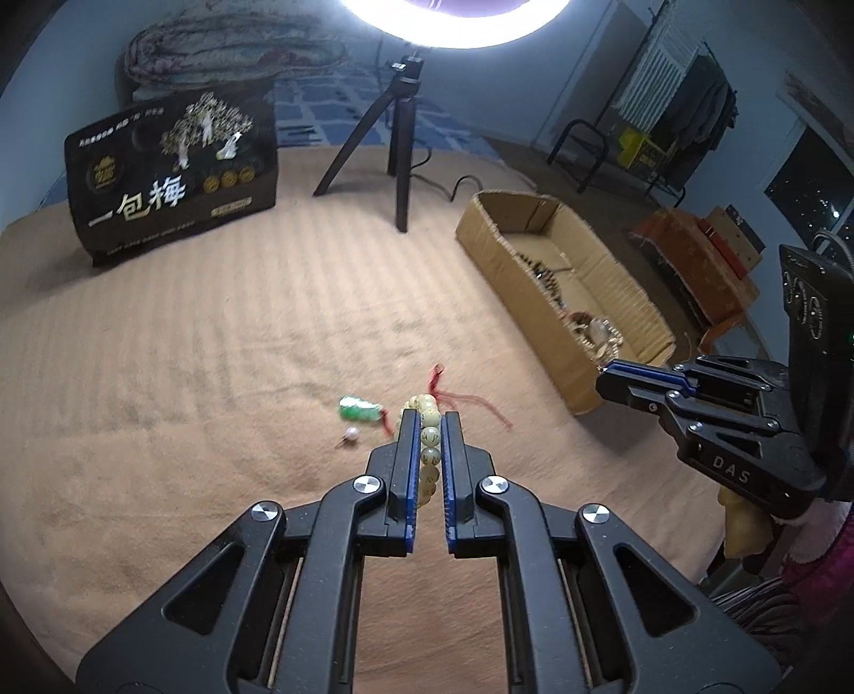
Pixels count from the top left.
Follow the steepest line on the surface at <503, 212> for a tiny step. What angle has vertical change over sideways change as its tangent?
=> ~83 deg
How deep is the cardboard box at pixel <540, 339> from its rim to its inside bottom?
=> ~6cm
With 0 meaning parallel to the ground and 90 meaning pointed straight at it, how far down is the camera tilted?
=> ~52 deg
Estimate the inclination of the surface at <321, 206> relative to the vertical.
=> ~90 deg
